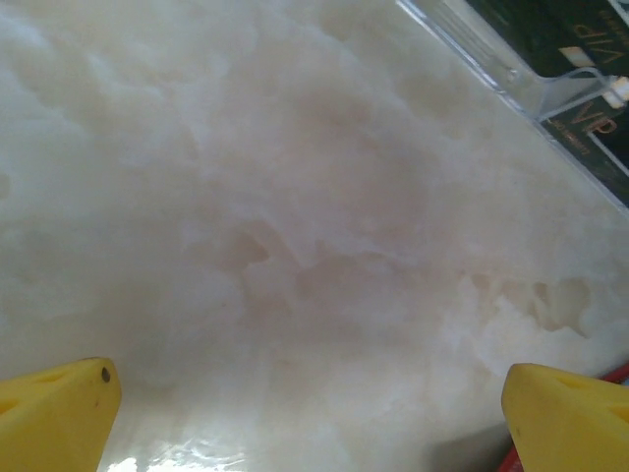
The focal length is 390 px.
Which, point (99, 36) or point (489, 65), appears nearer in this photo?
point (99, 36)

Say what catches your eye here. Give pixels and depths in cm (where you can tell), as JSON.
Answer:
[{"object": "pale marbled tabletop", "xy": [295, 246], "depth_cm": 12.4}, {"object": "small black rectangular cards", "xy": [580, 29], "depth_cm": 12.7}, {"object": "clear plastic tray", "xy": [472, 44]}]

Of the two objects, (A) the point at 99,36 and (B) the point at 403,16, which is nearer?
(A) the point at 99,36

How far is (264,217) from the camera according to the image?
12.0 cm

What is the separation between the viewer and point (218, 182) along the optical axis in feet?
0.38

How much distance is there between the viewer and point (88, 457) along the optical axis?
8.3cm

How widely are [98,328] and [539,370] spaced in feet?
0.35

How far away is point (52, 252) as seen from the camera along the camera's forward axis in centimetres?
9.8

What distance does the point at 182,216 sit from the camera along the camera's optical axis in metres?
0.11

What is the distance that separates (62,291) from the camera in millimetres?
99

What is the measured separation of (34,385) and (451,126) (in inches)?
5.97

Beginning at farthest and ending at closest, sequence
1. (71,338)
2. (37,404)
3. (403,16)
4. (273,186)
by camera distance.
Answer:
(403,16), (273,186), (71,338), (37,404)

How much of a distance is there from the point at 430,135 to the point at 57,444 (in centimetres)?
14.3

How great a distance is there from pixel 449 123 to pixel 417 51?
30 mm

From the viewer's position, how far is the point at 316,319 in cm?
12.7

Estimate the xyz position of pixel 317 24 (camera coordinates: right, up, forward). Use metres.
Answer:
(0.003, 0.072, 0.128)

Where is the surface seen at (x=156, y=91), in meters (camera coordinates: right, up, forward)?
(-0.043, 0.042, 0.108)

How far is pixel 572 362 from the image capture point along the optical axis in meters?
0.18
